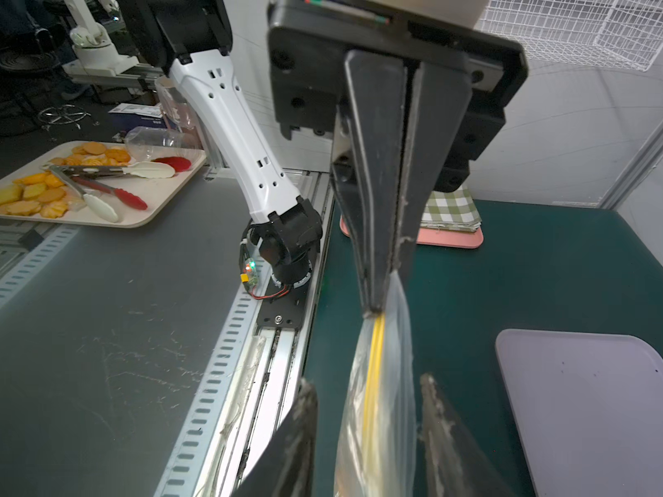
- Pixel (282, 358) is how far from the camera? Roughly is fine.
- roughly 43 cm
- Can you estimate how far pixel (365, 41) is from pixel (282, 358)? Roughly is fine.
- roughly 40 cm
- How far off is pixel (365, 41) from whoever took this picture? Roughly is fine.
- roughly 10 cm
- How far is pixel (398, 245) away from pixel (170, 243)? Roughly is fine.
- roughly 58 cm
